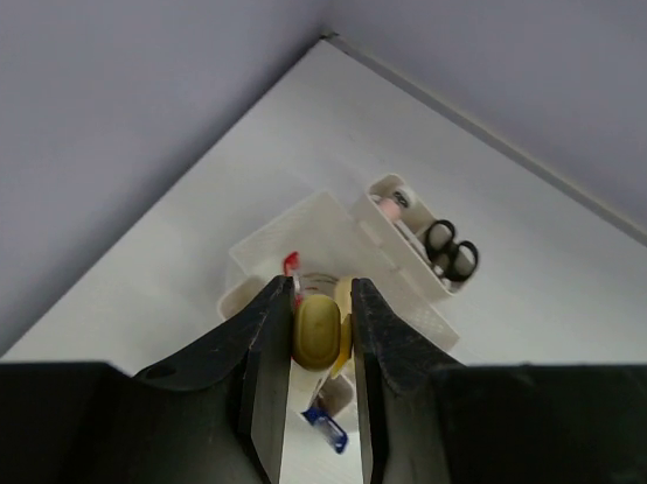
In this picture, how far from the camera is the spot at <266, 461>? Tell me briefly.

From where the picture was taken, the spot at <266, 461> is about 3.9 inches away.

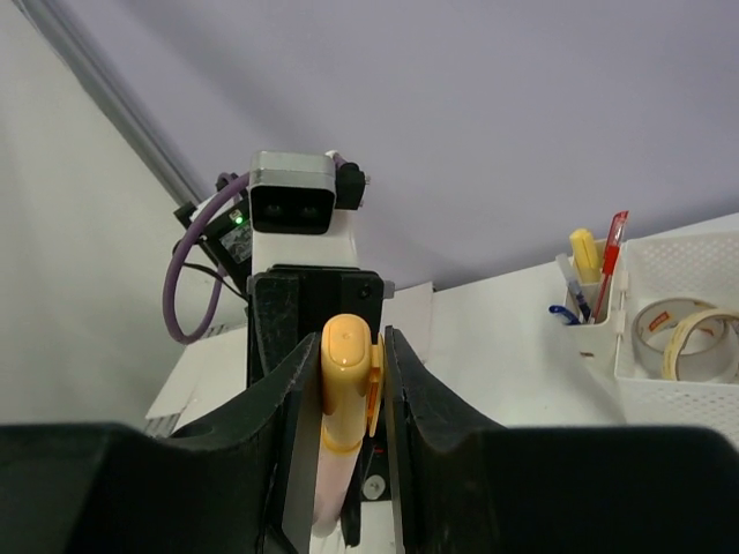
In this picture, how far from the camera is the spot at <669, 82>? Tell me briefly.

From where the picture was taken, the spot at <669, 82> is about 21.9 inches away.

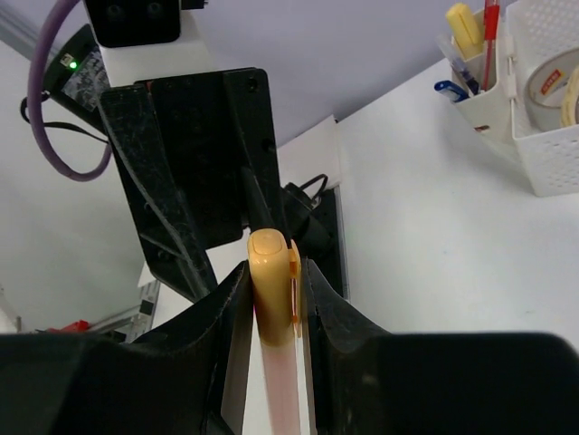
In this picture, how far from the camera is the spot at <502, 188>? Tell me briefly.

From where the picture was taken, the spot at <502, 188> is about 16.2 inches away.

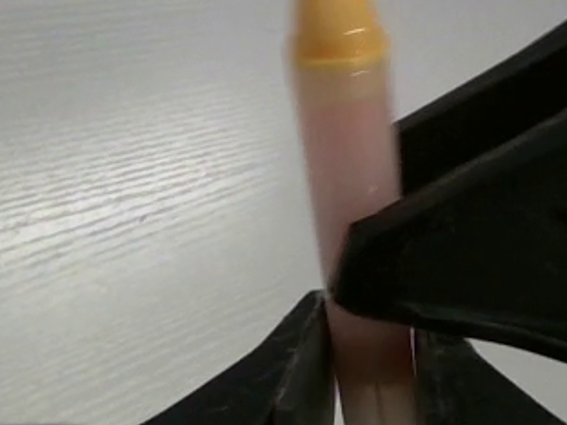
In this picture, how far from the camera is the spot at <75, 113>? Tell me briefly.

From where the picture was taken, the spot at <75, 113> is about 13.2 inches away.

